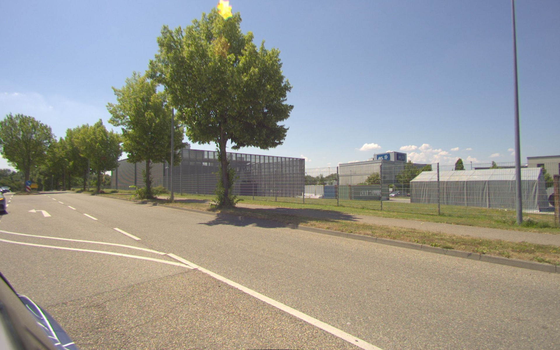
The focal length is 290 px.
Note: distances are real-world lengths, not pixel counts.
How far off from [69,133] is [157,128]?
30.7m

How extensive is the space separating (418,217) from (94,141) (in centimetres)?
3459

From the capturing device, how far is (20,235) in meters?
8.50

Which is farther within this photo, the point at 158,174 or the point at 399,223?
the point at 158,174

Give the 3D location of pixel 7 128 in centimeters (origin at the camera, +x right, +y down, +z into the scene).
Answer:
(-3806, -623, 4132)

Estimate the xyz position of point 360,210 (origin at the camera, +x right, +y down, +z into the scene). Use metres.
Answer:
(4.01, 1.68, 13.68)

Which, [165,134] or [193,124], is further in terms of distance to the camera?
[165,134]

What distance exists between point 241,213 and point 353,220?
441cm

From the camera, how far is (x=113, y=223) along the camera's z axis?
10720mm

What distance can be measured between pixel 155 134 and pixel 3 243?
13.1m

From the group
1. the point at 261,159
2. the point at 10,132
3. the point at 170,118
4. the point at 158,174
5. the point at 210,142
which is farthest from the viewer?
the point at 261,159

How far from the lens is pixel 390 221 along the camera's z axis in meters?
10.0

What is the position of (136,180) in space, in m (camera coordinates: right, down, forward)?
(-29.34, 1.46, 61.48)

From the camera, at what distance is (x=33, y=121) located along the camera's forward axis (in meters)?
42.4

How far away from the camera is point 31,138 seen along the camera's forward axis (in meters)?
42.9

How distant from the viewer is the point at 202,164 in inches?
2102

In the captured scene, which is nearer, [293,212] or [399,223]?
[399,223]

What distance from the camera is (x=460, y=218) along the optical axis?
10.8m

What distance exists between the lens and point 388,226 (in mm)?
8328

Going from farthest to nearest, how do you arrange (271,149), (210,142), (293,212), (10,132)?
(10,132)
(210,142)
(271,149)
(293,212)

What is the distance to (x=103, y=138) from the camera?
3361 centimetres

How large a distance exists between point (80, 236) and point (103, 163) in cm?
2927

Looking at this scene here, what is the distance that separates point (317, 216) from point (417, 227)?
3819 millimetres
